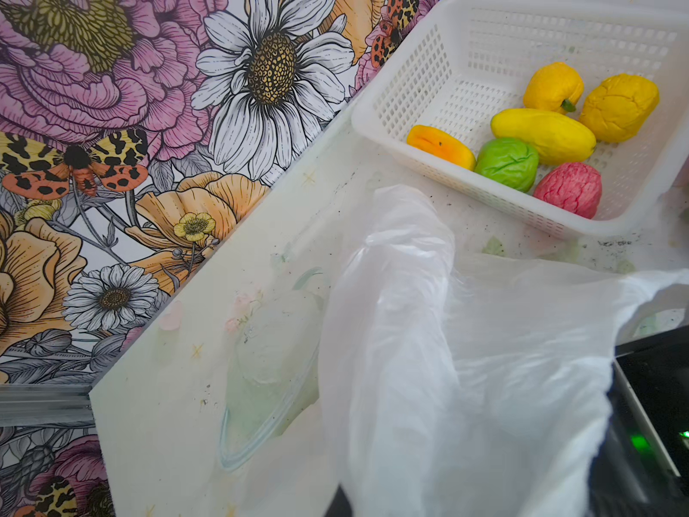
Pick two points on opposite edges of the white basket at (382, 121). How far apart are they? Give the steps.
Actual size ≈ 36.1 cm
Opposite edges: (416, 25), (688, 153)
Size in pixels = √((688 − 416)² + (153 − 25)²) = 301 px
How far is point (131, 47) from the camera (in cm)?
35.7
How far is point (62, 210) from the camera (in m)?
0.391
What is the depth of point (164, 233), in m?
0.498
